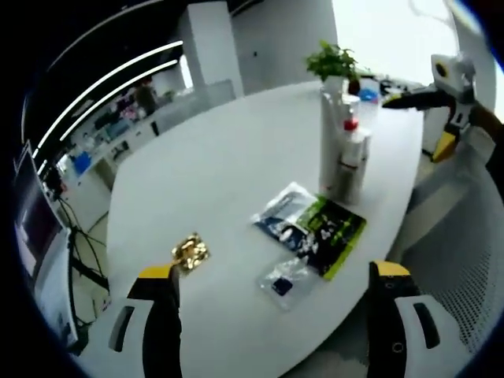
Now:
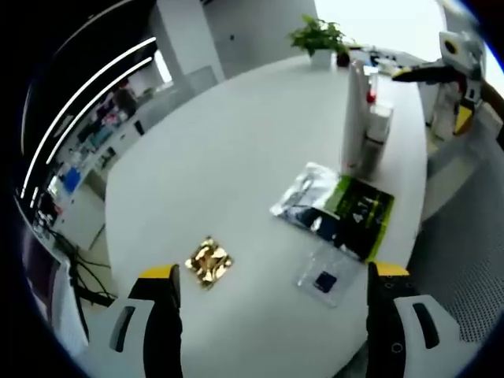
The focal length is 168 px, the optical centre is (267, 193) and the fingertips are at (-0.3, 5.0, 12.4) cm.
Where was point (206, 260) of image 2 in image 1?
[188, 251]
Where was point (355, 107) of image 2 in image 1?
[328, 134]
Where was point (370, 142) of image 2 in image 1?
[344, 166]
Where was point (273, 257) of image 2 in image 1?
[243, 258]
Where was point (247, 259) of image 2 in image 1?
[222, 256]
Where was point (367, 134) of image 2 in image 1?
[341, 159]
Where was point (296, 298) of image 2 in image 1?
[255, 297]
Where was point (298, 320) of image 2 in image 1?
[253, 316]
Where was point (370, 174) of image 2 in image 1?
[346, 197]
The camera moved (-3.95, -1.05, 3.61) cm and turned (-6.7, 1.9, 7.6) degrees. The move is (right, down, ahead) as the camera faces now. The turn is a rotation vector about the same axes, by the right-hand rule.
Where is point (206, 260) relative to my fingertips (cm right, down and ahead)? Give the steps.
Match in image 1: (188, 251)
Lens distortion: too large to triangulate
Estimated depth ≈ 21.9 cm
Right of the camera ≈ -9.0 cm
Down from the camera ≈ 9.7 cm
Offset = (right, down, depth) − fingertips = (-9.0, 9.7, 21.9) − (-0.3, 5.0, 12.4) = (-8.7, 4.7, 9.5) cm
Would the fingertips close on that exact spot? no
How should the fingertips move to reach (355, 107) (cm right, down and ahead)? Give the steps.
Match in image 1: (328, 134)
Lens distortion: too large to triangulate
Estimated depth ≈ 14.9 cm
Right of the camera ≈ 9.7 cm
Down from the camera ≈ -9.6 cm
Offset = (right, down, depth) − fingertips = (9.7, -9.6, 14.9) − (-0.3, 5.0, 12.4) = (10.0, -14.6, 2.5) cm
Would the fingertips close on that exact spot? no
